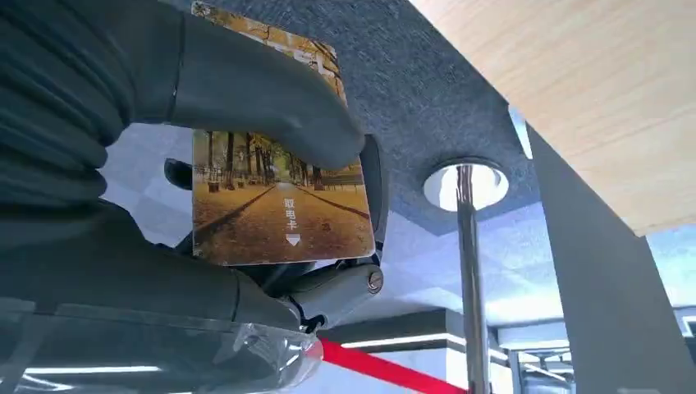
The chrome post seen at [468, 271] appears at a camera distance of 1.24 m.
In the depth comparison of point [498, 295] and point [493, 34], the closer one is point [493, 34].
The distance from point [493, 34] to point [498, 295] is 2.52 m.
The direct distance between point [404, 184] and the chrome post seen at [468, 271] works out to 0.46 m.
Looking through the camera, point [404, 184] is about 1.52 m away.
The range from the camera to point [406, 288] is 2.50 m.
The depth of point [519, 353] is 2.95 m.
